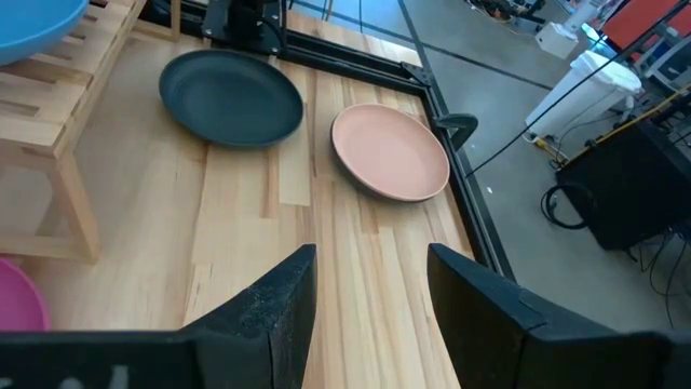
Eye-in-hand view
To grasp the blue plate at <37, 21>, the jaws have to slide left.
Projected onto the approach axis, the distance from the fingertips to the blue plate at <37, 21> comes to 16.6 cm.
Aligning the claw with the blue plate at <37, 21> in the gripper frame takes 21.8 cm to the left and 8.5 cm up.
